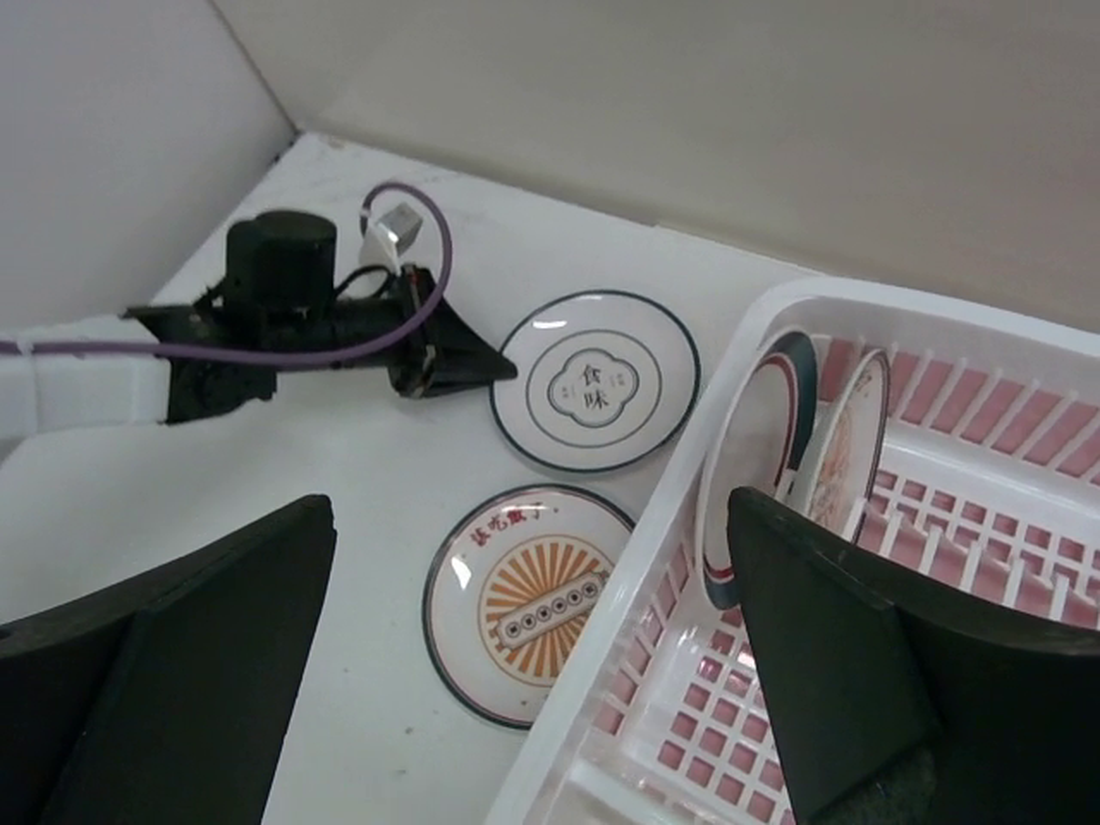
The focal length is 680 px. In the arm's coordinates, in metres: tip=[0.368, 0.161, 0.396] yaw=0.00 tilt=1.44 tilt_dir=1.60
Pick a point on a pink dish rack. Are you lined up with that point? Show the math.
Pink dish rack: at (650, 731)
Where the gripper would land, going straight down: (646, 727)
Error right in the image ≈ 0.002 m
Error up in the image ≈ -0.002 m
Image right, in the arm's axes = (cos(yaw), sin(yaw)) = (cos(0.00), sin(0.00)) = (1.000, 0.000)
Image up, in the arm's axes = (-sin(yaw), cos(yaw)) = (0.000, 1.000)
Move = error right × image right + error up × image up = 0.002 × (1.000, 0.000) + (-0.002) × (0.000, 1.000) = (0.002, -0.002) m
Target = tip + move = (0.368, 0.161) + (0.002, -0.002) = (0.370, 0.159) m
Distance to move = √(0.002² + (-0.002)²) = 0.003 m
Lined up (within 0.02 m)? 0.003 < 0.02, so yes
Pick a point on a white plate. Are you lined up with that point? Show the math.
White plate: at (605, 387)
Where the gripper would land, going straight down: (646, 727)
Error right in the image ≈ -0.015 m
Error up in the image ≈ 0.268 m
Image right, in the arm's axes = (cos(yaw), sin(yaw)) = (cos(0.00), sin(0.00)) = (1.000, 0.000)
Image up, in the arm's axes = (-sin(yaw), cos(yaw)) = (0.000, 1.000)
Move = error right × image right + error up × image up = -0.015 × (1.000, 0.000) + 0.268 × (0.000, 1.000) = (-0.015, 0.268) m
Target = tip + move = (0.368, 0.161) + (-0.015, 0.268) = (0.353, 0.429) m
Distance to move = √((-0.015)² + 0.268²) = 0.268 m
Lined up (within 0.02 m)? 0.268 ≥ 0.02, so no
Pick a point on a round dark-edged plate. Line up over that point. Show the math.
Round dark-edged plate: at (762, 442)
Where the gripper would land, going straight down: (646, 727)
Error right in the image ≈ 0.091 m
Error up in the image ≈ 0.151 m
Image right, in the arm's axes = (cos(yaw), sin(yaw)) = (cos(0.00), sin(0.00)) = (1.000, 0.000)
Image up, in the arm's axes = (-sin(yaw), cos(yaw)) = (0.000, 1.000)
Move = error right × image right + error up × image up = 0.091 × (1.000, 0.000) + 0.151 × (0.000, 1.000) = (0.091, 0.151) m
Target = tip + move = (0.368, 0.161) + (0.091, 0.151) = (0.459, 0.312) m
Distance to move = √(0.091² + 0.151²) = 0.176 m
Lined up to begin with (within 0.02 m)? 0.176 ≥ 0.02, so no
